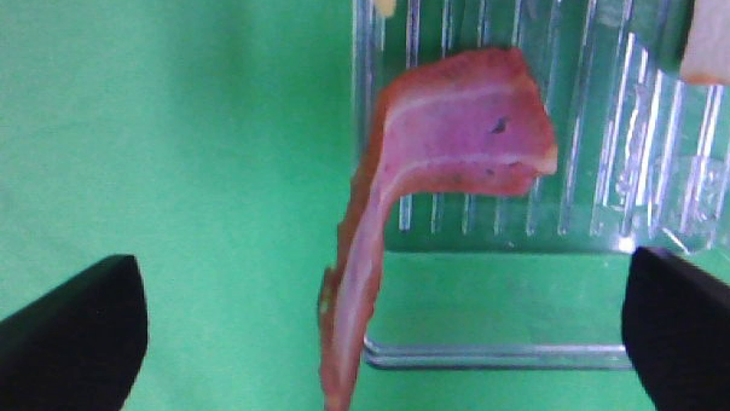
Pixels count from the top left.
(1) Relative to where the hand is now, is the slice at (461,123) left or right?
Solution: Going by the photo, right.
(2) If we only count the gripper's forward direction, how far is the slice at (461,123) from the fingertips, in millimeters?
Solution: Approximately 79 mm.
